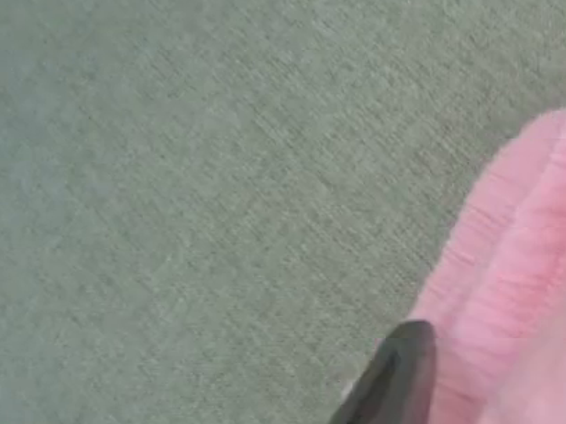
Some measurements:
Question: which of point (451,232) and point (32,376) does the camera see from farther away
Answer: Point (32,376)

Question: Please report the distance between the lens and point (432,166). No need to be exact.
Answer: 148 millimeters

Question: How far does point (261,377) lie from the point of view of this shot? No need to be exact.
Answer: 163 millimeters

Question: Along the viewing direction, how far away is point (434,103)? No need to be exact.
Answer: 151 millimeters

Question: Of point (29,17) and point (476,90), is the latter farther from the camera? Write 1 for yes and 0 for no.
Answer: 0

